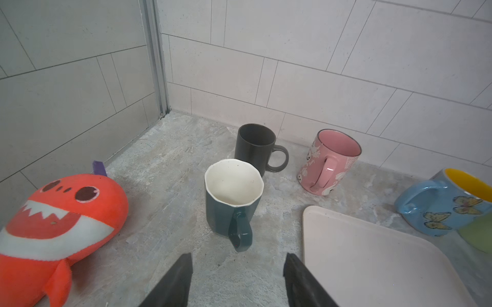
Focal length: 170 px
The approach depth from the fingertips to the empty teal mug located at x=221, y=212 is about 12 centimetres.
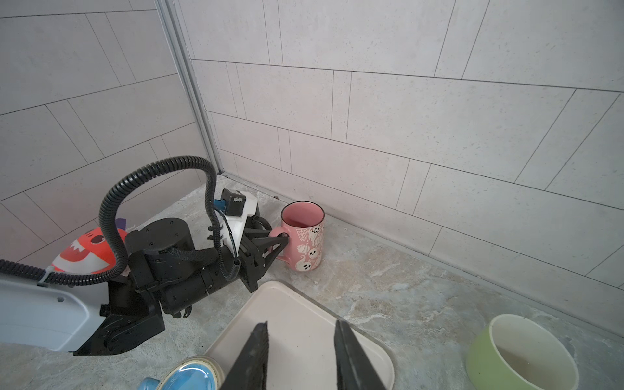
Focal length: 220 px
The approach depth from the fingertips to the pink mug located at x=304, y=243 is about 28 centimetres.
